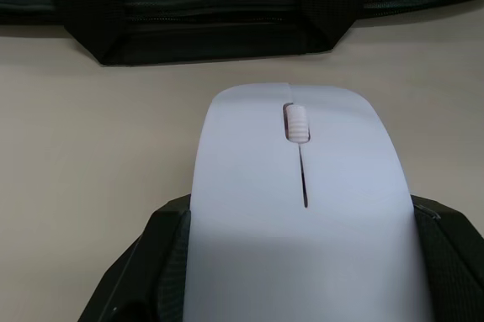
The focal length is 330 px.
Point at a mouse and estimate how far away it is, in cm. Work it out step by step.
Pixel: (305, 275)
Opposite edges: (190, 227), (415, 227)
Size in pixels = 415 − 190 = 225 px
Physical size ≈ 5.3 cm
Distance from the camera = focal length × physical size / size in pixels = 330 × 5.3 / 225 = 7.8 cm
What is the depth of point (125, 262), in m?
0.07
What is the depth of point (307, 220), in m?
0.08
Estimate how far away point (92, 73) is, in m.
0.17
